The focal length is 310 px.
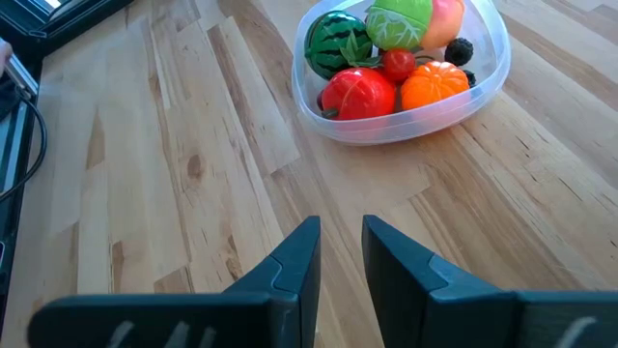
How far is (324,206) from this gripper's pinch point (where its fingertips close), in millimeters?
162

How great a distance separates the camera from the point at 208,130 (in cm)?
35.9

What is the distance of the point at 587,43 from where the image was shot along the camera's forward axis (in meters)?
0.26

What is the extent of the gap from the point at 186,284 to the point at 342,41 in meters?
0.26

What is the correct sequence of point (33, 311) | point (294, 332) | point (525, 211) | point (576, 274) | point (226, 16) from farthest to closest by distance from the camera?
point (226, 16) → point (33, 311) → point (525, 211) → point (576, 274) → point (294, 332)

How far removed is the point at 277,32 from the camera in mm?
411

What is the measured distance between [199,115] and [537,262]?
359 mm

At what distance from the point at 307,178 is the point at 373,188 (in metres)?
0.06

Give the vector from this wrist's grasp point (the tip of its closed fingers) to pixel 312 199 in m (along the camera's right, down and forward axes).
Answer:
(-0.012, 0.002, 0.169)

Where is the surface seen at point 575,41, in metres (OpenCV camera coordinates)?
(0.225, -0.117, 0.268)

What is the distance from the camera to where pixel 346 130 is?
0.860 feet

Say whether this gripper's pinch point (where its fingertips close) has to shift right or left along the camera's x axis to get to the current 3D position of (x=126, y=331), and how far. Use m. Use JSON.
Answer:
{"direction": "left", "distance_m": 0.032}

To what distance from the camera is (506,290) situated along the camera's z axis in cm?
20.5

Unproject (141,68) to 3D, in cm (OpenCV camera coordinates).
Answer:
(-26.8, -16.8, 48.2)

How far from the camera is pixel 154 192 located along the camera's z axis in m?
0.34

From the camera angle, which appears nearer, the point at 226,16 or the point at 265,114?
the point at 265,114

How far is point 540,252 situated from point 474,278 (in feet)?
0.62

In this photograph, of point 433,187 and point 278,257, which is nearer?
point 278,257

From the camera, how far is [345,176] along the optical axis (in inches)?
10.92

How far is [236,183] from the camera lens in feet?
1.02

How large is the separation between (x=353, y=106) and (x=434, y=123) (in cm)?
6.6

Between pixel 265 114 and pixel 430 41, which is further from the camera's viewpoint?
pixel 265 114

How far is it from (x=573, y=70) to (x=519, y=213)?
137 millimetres

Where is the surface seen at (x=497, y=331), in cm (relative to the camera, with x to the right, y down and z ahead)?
(2.4, 2.0, 4.0)

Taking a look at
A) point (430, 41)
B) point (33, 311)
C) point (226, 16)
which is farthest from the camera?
point (226, 16)

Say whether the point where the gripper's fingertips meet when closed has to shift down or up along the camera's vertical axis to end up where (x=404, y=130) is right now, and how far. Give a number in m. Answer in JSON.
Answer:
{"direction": "up", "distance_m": 0.056}

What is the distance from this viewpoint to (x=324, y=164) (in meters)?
0.29
